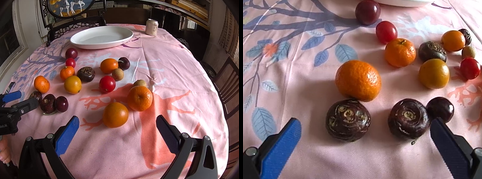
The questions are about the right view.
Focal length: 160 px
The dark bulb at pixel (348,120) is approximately 4.0 centimetres in width.
